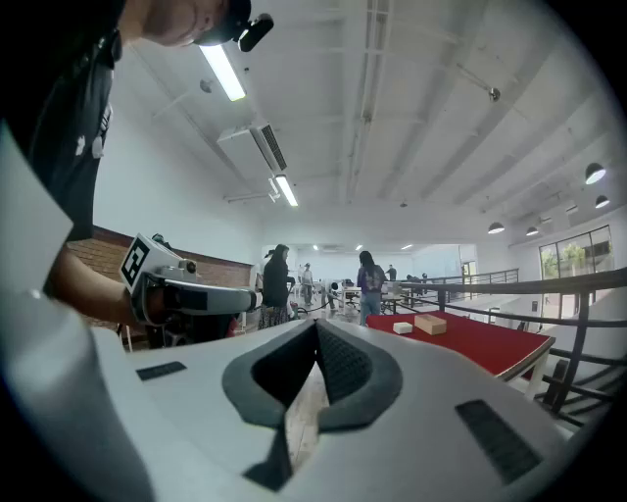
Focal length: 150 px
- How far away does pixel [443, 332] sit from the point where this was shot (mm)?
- About 704 mm from the camera.
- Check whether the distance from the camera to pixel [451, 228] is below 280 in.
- yes
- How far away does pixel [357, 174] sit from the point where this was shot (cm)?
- Roughly 319 cm from the viewpoint.
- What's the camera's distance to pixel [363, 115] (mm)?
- It's roughly 1738 mm from the lens.
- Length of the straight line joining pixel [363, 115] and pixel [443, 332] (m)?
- About 2.77 m apart.
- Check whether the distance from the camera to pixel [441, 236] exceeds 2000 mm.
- yes
